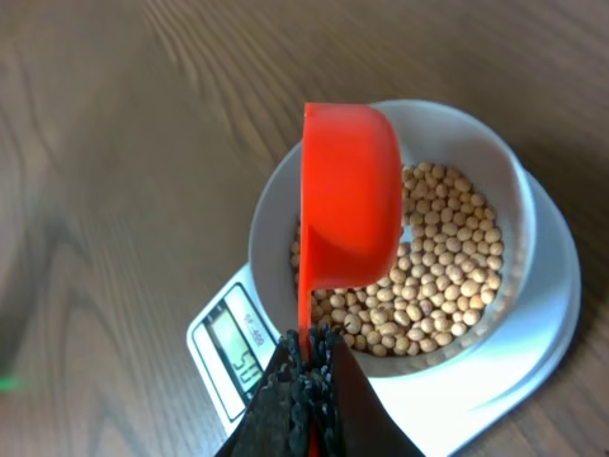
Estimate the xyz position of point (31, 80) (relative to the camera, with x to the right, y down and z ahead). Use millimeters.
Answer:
(-394, -213, 583)

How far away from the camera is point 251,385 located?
24.6cm

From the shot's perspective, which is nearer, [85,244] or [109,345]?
[109,345]

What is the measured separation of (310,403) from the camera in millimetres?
70

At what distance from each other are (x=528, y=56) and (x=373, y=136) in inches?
7.44

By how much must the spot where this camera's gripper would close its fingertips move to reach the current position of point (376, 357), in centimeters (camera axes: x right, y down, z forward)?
(3.3, 2.3, 8.8)

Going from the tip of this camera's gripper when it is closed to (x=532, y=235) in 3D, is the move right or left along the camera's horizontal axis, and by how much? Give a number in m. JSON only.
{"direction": "right", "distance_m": 0.078}

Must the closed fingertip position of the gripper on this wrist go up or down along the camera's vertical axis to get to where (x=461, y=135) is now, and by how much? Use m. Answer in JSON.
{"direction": "up", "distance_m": 0.074}

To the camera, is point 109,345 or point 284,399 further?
point 109,345

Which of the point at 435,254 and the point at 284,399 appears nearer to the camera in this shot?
the point at 284,399

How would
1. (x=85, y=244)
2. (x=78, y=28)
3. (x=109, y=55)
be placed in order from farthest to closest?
(x=78, y=28), (x=109, y=55), (x=85, y=244)

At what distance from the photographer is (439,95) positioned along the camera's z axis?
10.65 inches

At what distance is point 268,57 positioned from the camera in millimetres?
360

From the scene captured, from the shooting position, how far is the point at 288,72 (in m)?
0.34

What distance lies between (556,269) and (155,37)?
46.2 cm

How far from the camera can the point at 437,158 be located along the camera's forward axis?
0.650 feet

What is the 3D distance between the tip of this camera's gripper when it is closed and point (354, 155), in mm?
63

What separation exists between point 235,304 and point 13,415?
0.27m

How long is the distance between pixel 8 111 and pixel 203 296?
0.50 metres

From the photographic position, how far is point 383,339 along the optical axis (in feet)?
0.60

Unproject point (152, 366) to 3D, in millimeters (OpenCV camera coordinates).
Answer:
(-115, 104, 310)

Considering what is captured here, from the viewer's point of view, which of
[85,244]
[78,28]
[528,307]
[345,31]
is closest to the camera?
[528,307]

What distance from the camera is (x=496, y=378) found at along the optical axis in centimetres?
17.3

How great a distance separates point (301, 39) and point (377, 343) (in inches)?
10.62

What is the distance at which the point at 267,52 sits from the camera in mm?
363

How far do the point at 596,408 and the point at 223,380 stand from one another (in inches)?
7.76

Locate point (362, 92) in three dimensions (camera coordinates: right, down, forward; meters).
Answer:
(0.042, -0.100, 0.301)
